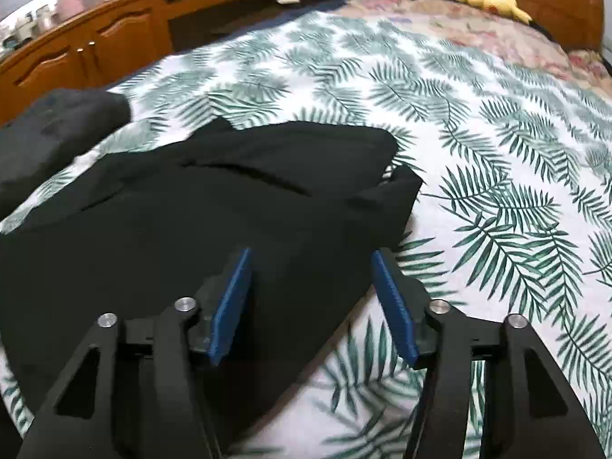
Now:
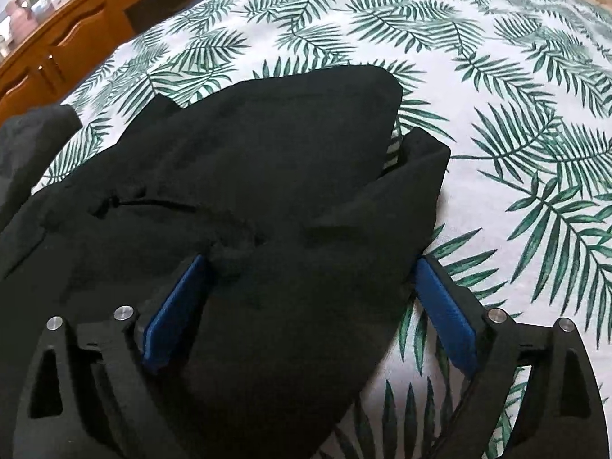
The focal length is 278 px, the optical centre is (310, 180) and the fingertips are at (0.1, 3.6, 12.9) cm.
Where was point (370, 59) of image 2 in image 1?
[379, 123]
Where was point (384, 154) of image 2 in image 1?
[379, 179]
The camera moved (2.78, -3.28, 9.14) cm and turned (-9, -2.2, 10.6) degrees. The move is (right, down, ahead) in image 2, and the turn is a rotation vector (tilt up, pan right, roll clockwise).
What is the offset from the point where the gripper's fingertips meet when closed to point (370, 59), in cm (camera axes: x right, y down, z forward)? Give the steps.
Match in image 1: (379, 123)
Lens distortion: small
Corrected for the turn = (379, 123) rotated by (9, 2.2, -10.6) degrees = (378, 61)
Shift in x = 378 − 370 = 8 px, too small to triangulate
Depth ≈ 23.9 cm
Right of the camera ≈ 5.6 cm
Down from the camera ≈ -11.3 cm
Offset = (right, down, depth) − fingertips = (5.6, -11.3, 23.9) − (0.1, 3.6, 12.9) = (5.5, -14.9, 11.0) cm
Is that point where the fingertips would close? no
